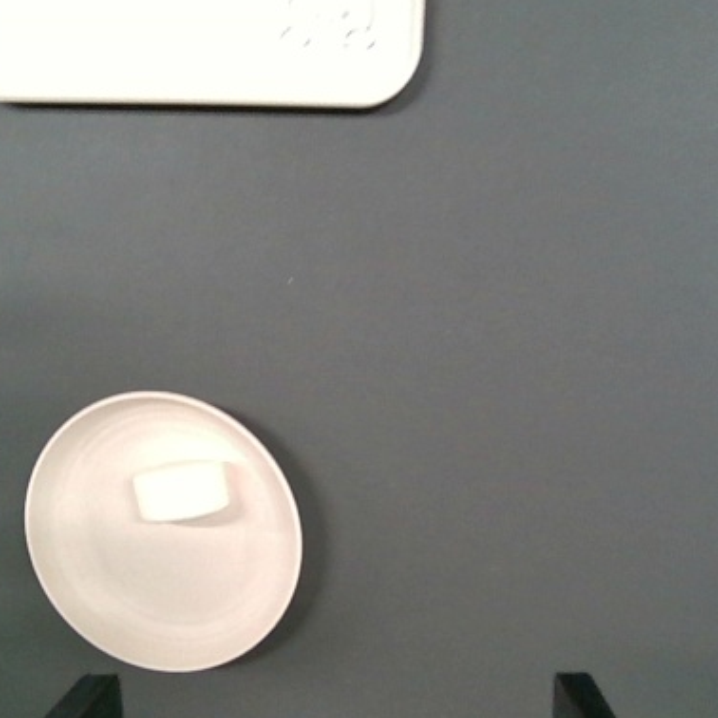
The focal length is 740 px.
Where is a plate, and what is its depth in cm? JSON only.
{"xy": [162, 513], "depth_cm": 47.4}
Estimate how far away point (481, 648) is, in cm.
51.1
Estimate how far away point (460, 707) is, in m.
0.52
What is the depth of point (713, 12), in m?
0.43
